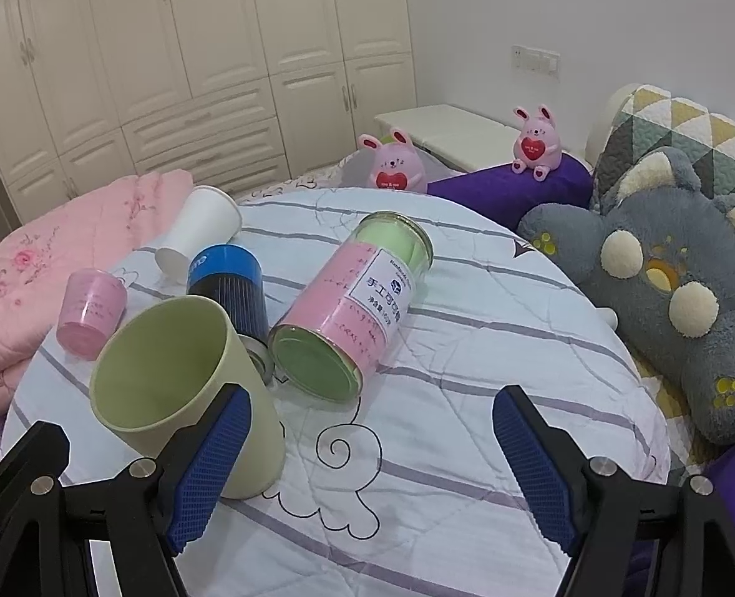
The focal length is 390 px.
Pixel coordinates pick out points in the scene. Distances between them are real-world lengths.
- If I drew a straight line from point (547, 288) to point (570, 314), how long would it be?
- 0.03 m
- If I drew a straight line from point (249, 116) to point (312, 320), how long would it be?
- 1.84 m
- If I drew a straight line from point (326, 61) to point (105, 155), how long would it be?
- 1.22 m
- Please report the distance between the lens and point (249, 116).
- 1.70 m
